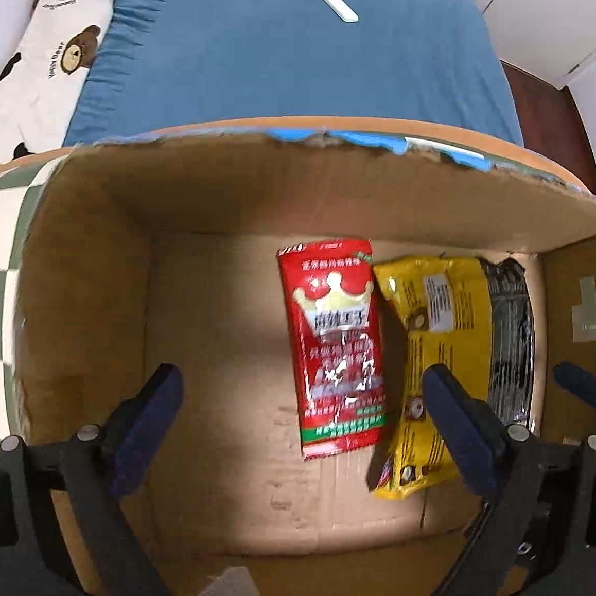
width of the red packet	5.5 cm
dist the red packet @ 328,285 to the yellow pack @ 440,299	6.9 cm
